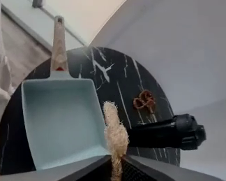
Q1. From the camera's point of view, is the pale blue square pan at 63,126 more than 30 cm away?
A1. no

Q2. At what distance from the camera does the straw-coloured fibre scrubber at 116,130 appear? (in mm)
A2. From the viewpoint of this photo, the straw-coloured fibre scrubber at 116,130 is 120 mm away.

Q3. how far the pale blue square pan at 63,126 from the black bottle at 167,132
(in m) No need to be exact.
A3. Between the pale blue square pan at 63,126 and the black bottle at 167,132, the distance is 0.25 m.

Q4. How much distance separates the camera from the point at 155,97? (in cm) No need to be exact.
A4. From the lens, the point at 155,97 is about 53 cm away.

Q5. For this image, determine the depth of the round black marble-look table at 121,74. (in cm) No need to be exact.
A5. From where the picture was taken, the round black marble-look table at 121,74 is about 42 cm away.

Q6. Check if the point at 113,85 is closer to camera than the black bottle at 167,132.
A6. no

